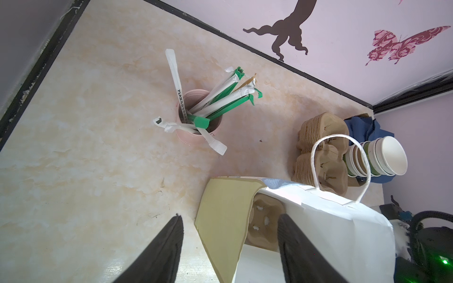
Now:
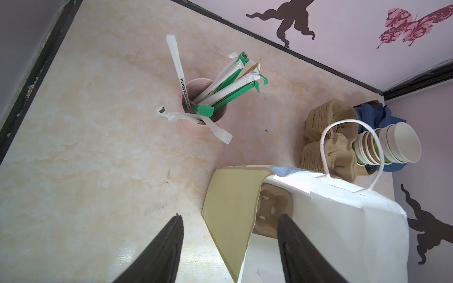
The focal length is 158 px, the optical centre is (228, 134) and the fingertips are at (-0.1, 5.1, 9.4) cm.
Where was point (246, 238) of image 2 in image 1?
[238, 249]
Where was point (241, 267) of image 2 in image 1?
[233, 278]
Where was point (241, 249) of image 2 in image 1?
[233, 260]
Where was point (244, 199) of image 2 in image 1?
[237, 210]
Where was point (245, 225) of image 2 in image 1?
[237, 237]
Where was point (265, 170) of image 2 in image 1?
[257, 182]
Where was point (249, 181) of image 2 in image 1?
[242, 192]
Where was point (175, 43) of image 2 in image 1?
[174, 56]
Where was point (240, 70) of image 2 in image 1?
[235, 83]
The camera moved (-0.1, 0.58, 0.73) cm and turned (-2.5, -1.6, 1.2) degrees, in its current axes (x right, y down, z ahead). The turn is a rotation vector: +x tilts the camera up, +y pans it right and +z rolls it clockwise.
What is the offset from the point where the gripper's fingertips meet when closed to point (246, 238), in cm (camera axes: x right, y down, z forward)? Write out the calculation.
In image 1: (238, 249)
Lens distortion: small
With the camera's turn undone = (238, 249) rotated by (2.5, 1.6, -1.2) degrees = (244, 239)
Disparity in x = 244 - 246 = -2 px, too small to triangulate
Estimated depth ≈ 15.9 cm
Right of the camera ≈ 1.8 cm
Down from the camera ≈ 9.8 cm
From the fingertips = (right, down, depth) - fingertips = (1.8, 9.8, 15.9) - (-0.1, 5.1, 9.4) = (1.9, 4.7, 6.5) cm
Would closing now pinch that exact spot? no
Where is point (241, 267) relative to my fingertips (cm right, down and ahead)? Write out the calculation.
In image 1: (233, 278)
Lens distortion: small
With the camera's turn undone = (233, 278) rotated by (2.5, 1.6, -1.2) degrees = (240, 266)
Disparity in x = 240 - 241 = -1 px, too small to triangulate
Estimated depth ≈ 15.5 cm
Right of the camera ≈ 1.2 cm
Down from the camera ≈ 12.2 cm
From the fingertips = (right, down, depth) - fingertips = (1.2, 12.2, 15.5) - (-0.1, 5.1, 9.4) = (1.3, 7.1, 6.1) cm
Would closing now pinch that exact spot? no
